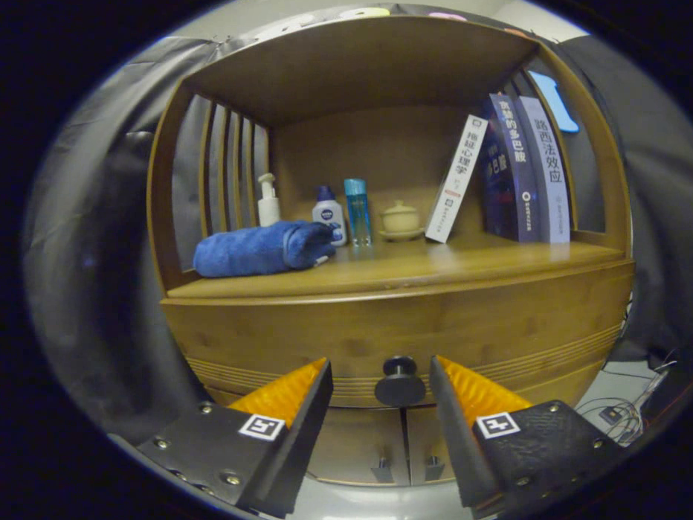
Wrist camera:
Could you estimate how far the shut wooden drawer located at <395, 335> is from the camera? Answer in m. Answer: That's 0.175 m.
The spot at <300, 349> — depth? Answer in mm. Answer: About 193 mm from the camera.
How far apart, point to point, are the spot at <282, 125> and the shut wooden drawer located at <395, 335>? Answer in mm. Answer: Somewhere around 595 mm.
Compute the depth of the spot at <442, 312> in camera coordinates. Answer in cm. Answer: It's about 16.6 cm away.
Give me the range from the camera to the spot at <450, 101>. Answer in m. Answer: 0.407 m from the camera.
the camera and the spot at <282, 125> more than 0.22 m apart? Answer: Yes.
